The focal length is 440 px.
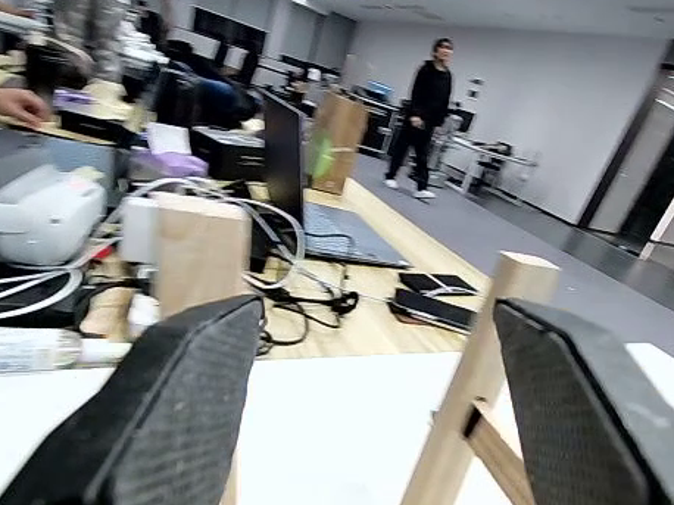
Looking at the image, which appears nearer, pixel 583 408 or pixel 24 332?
pixel 583 408

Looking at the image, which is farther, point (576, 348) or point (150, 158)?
point (150, 158)

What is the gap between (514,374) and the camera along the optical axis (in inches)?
3.32

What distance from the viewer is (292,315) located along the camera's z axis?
63.0 centimetres

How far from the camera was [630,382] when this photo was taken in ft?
0.185

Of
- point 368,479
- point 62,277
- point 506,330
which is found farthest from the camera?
point 62,277

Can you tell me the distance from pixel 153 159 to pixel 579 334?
0.986 meters

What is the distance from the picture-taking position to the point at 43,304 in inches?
17.89

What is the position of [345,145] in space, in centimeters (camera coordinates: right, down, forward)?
(2.7, -30.4, 131.7)

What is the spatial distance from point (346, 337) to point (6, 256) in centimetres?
38.1

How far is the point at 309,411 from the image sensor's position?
0.446 m

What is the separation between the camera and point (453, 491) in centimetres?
29.0

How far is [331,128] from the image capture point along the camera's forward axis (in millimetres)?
1292

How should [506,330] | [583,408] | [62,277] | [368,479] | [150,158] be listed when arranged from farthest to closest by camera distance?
[150,158] > [62,277] > [368,479] > [506,330] > [583,408]

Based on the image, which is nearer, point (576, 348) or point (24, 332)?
point (576, 348)

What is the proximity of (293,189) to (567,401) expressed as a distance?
794 millimetres

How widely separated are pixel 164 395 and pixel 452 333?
0.679 metres

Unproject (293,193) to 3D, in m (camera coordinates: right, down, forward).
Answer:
(-0.077, -0.105, 0.836)

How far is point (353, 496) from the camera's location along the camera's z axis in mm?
356

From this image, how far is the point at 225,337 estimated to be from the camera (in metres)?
0.081

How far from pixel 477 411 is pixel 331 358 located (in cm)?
30.5

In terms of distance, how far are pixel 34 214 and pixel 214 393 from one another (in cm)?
50.1

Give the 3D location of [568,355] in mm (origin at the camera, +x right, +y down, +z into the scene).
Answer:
(35, 15, 62)
